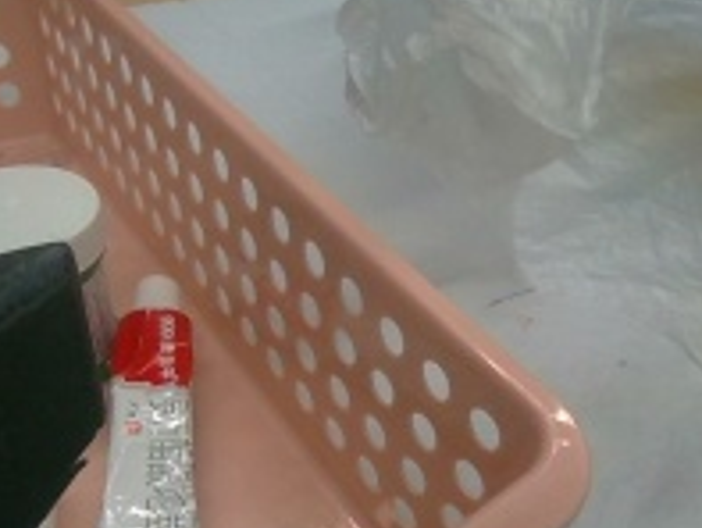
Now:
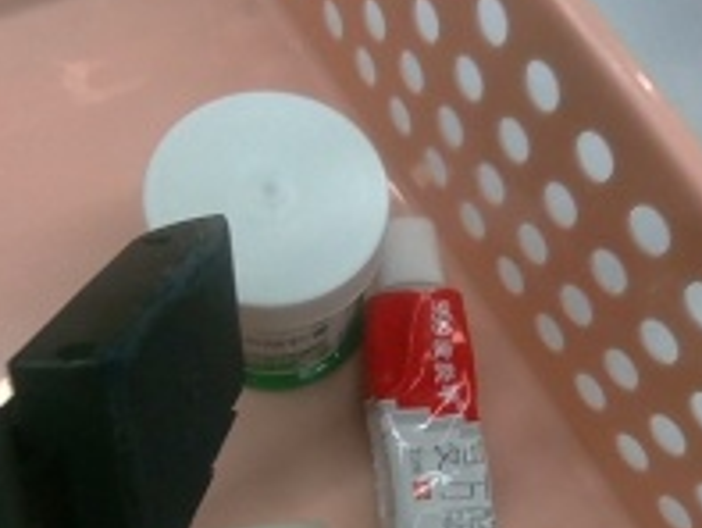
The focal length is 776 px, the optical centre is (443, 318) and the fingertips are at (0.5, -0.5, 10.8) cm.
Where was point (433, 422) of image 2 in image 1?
[151, 388]
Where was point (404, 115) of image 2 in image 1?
[159, 220]
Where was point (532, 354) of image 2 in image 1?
[237, 349]
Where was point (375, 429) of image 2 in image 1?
[107, 395]
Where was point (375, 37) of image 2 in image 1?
[155, 193]
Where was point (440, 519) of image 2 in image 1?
[145, 446]
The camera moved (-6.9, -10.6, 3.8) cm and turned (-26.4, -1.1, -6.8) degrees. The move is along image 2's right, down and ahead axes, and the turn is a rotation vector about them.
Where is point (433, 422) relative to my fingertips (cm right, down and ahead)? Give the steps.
Match in image 1: (151, 388)
Lens distortion: small
Without the rotation = (151, 388) rotated by (26.4, 1.1, 6.8) degrees = (162, -21)
Disparity in y = -21 - 422 = -443 px
Pixels from centre = -21 - 318 = -339 px
Depth = (focal length * move down - pixels from centre * move ahead) / disparity = (776 * (-10.6) - (-339) * 3.8) / (-443) = (-8225.6 - (-1288.2)) / (-443) = -6937.4 / (-443) = 15.7 cm
Right of the camera = (x - centre x) * depth / focal length = (433 - 443) * 15.7 / 776 = -0.2 cm
Down from the camera = (y - centre y) * depth / focal length = (422 - 318) * 15.7 / 776 = 2.1 cm
From the fingertips = (right, down, depth) - fingertips = (-0.2, 2.1, 15.7) - (0.5, -0.5, 10.8) = (-0.7, 2.6, 4.9) cm
Is that point where the fingertips would close? no
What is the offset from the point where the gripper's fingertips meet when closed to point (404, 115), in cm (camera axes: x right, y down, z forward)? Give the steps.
Match in image 1: (159, 220)
Lens distortion: small
Without the rotation = (159, 220) rotated by (26.4, 1.1, 6.8) degrees = (161, -237)
Disparity in y = -237 - 115 = -352 px
Pixels from centre = -237 - 318 = -555 px
Depth = (focal length * move down - pixels from centre * move ahead) / disparity = (776 * (-10.6) - (-555) * 3.8) / (-352) = (-8225.6 - (-2109)) / (-352) = -6116.6 / (-352) = 17.4 cm
Right of the camera = (x - centre x) * depth / focal length = (404 - 443) * 17.4 / 776 = -0.9 cm
Down from the camera = (y - centre y) * depth / focal length = (115 - 318) * 17.4 / 776 = -4.6 cm
From the fingertips = (right, down, depth) - fingertips = (-0.9, -4.6, 17.4) - (0.5, -0.5, 10.8) = (-1.4, -4.1, 6.6) cm
Is that point where the fingertips would close? no
